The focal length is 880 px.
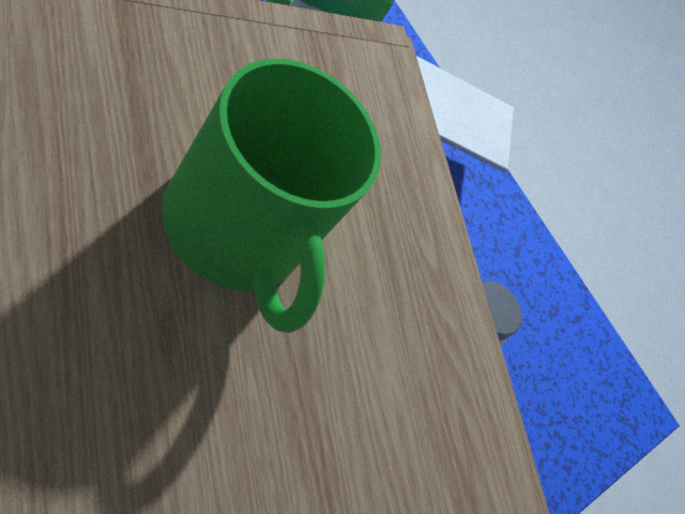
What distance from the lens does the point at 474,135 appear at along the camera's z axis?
94.5 cm

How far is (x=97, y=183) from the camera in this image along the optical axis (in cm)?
40.4

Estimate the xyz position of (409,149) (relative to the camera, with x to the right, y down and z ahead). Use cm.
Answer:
(3.9, -6.2, 50.8)

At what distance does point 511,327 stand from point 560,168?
1475 mm

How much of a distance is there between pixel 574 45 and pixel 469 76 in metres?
0.459

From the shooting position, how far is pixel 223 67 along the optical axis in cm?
47.1

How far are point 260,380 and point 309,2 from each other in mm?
603

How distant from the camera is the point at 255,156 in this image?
439 millimetres

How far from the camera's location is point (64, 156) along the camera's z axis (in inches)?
15.85

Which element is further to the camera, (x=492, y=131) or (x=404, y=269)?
(x=492, y=131)

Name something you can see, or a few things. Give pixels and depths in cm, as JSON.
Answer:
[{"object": "mug", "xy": [292, 153], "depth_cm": 42.9}]

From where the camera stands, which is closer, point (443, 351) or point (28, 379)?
point (28, 379)

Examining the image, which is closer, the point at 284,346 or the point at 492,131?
the point at 284,346

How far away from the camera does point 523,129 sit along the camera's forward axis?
2.210m

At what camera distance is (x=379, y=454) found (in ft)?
1.336

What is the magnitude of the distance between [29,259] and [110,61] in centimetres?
12.0

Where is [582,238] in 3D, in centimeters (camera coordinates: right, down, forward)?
(58.3, -4.5, 212.3)

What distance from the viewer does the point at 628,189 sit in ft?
7.531
